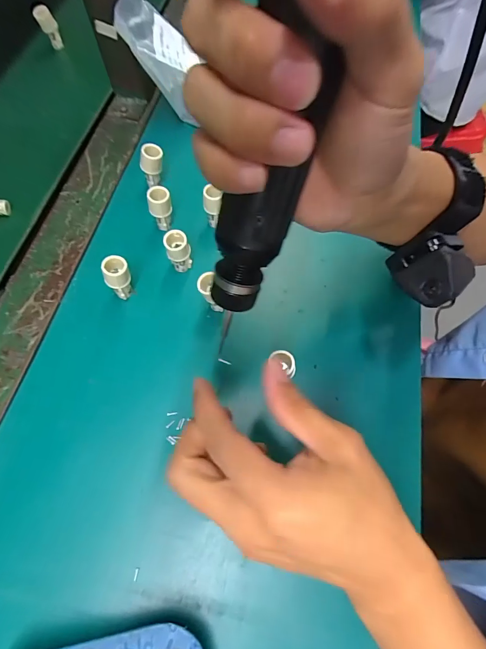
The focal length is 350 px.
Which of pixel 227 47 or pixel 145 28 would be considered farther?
pixel 145 28

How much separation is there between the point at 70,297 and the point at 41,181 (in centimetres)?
15.2

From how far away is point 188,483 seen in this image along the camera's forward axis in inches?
6.73

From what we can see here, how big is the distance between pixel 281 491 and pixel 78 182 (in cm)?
35.1

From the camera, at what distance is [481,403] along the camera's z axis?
30.1 centimetres

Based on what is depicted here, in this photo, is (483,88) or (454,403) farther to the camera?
(483,88)

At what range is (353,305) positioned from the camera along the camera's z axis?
314 mm

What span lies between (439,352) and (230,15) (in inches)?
12.72

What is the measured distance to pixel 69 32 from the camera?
1.507 ft

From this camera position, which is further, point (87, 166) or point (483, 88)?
point (483, 88)

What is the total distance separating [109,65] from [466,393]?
1.606 feet

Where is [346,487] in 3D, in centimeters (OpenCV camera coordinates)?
(4.7, 7.3, 15.9)

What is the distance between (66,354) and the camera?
286mm

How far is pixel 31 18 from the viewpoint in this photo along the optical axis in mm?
434

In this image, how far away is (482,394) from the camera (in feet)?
0.991

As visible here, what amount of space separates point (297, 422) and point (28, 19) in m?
0.573

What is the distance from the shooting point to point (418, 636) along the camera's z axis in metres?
0.163

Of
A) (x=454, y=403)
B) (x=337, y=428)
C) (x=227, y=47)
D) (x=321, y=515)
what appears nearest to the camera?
(x=227, y=47)

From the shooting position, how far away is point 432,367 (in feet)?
1.122

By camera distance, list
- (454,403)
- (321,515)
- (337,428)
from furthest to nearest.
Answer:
(454,403)
(337,428)
(321,515)

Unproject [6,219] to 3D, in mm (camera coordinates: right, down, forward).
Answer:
(-232, -103, 349)

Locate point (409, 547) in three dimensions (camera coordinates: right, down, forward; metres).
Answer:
(0.079, 0.106, 0.168)

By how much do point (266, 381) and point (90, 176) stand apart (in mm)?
304
